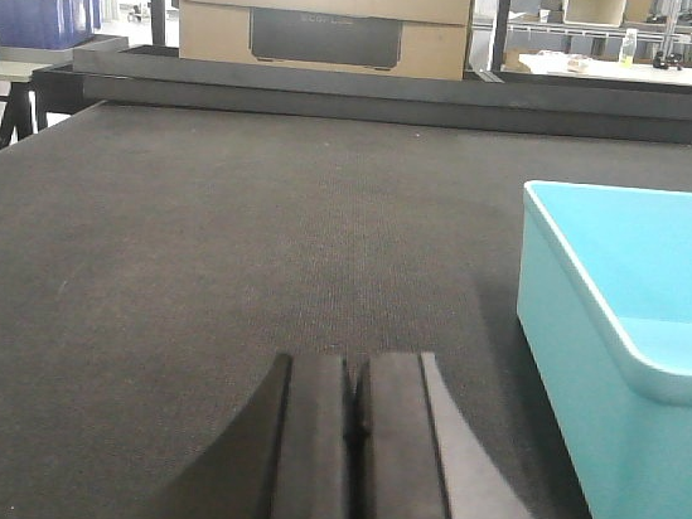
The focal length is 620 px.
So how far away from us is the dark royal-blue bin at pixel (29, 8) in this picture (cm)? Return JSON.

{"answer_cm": 141.7}

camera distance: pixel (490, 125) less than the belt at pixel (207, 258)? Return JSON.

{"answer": false}

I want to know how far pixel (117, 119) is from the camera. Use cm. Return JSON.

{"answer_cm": 91.2}

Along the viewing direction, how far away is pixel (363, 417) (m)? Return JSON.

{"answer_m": 0.090}

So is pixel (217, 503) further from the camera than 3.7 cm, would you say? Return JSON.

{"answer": true}

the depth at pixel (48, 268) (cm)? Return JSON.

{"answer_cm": 47.7}

